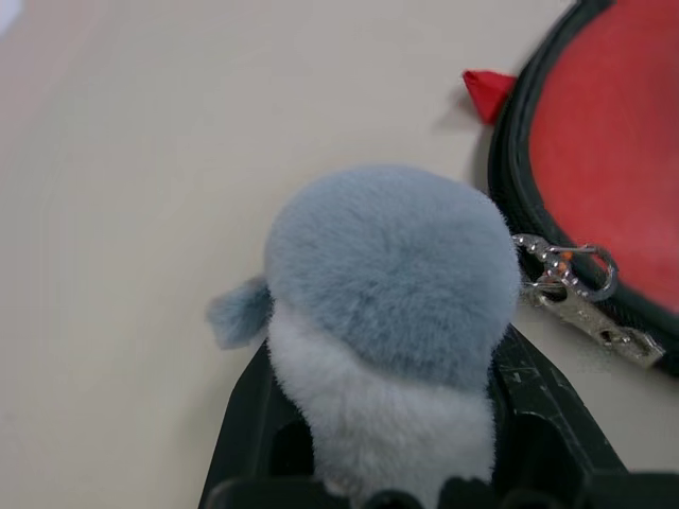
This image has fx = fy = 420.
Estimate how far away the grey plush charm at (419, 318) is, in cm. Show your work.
True size ≈ 4.6 cm
Endpoints: (298, 407), (514, 249)
Size in the image = √((514 − 298)² + (407 − 249)²) = 268 px
Distance = focal length × true size ÷ size in the image = 420 × 4.6 ÷ 268 = 7.2 cm
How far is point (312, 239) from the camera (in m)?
0.07
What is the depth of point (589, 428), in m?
0.06
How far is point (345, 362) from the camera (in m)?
0.06
